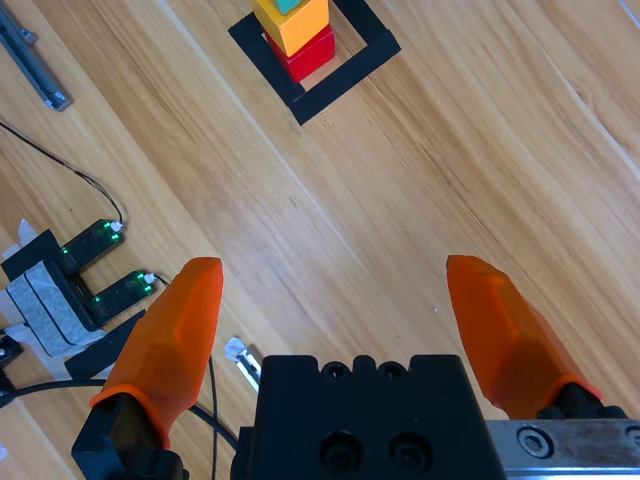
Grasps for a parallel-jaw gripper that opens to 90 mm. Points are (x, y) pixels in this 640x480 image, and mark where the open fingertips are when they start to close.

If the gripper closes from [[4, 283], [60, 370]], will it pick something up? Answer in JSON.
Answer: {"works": false, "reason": "slips"}

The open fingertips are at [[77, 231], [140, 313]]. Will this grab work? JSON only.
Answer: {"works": true}

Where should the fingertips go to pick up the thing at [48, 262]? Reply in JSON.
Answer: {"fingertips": [[60, 241], [119, 327]]}

